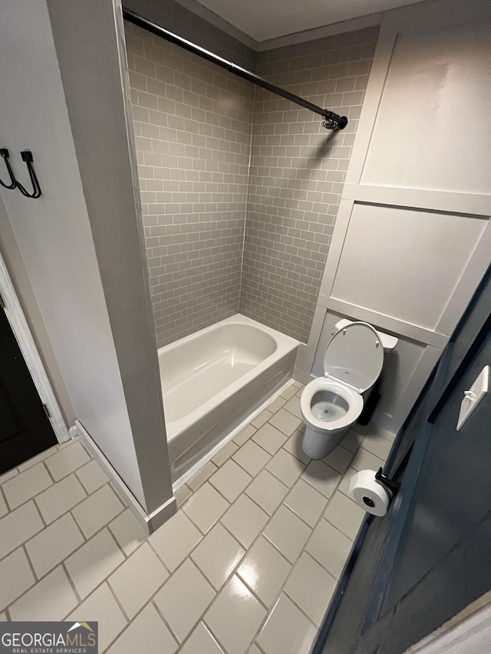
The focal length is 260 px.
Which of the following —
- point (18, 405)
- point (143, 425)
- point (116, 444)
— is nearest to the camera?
point (143, 425)

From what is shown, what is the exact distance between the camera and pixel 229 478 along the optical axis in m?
1.62

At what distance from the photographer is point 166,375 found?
223cm

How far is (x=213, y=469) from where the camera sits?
5.46 feet

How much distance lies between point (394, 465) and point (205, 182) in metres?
2.13

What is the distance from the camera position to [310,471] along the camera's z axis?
168 centimetres

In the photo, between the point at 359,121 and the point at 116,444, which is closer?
the point at 116,444

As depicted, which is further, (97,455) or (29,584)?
(97,455)

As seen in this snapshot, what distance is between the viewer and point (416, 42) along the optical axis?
1281mm

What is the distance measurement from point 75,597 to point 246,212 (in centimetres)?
260

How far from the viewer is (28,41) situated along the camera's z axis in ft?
1.83

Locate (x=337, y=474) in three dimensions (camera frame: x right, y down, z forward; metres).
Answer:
(0.60, 0.95, 1.68)

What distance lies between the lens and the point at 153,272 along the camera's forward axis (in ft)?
6.17

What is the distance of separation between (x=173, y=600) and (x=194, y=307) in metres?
1.81

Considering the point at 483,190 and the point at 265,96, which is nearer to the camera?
the point at 483,190

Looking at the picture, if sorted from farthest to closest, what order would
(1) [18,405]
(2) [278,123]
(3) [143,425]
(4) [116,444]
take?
(2) [278,123]
(1) [18,405]
(4) [116,444]
(3) [143,425]

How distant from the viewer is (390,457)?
1563mm

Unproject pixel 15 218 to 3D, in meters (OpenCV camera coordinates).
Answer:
(-0.99, -0.47, 1.13)

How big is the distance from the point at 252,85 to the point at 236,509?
281 centimetres

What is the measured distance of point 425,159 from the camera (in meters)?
1.40

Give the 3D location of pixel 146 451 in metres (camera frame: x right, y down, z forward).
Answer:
(-0.42, 0.53, 1.10)

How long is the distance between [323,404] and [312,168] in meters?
1.67

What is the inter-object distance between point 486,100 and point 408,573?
1.85m
